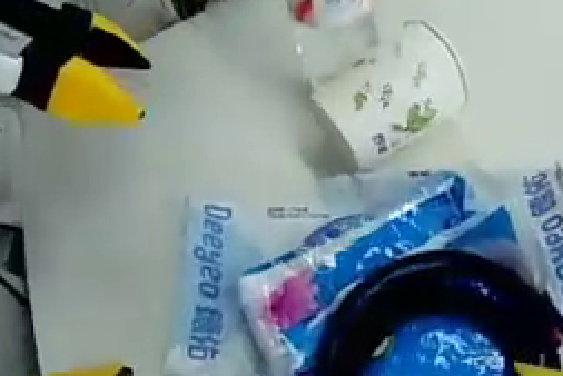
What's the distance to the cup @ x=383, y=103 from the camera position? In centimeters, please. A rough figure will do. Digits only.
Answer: 25
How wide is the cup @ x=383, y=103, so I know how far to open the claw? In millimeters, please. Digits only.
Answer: 53
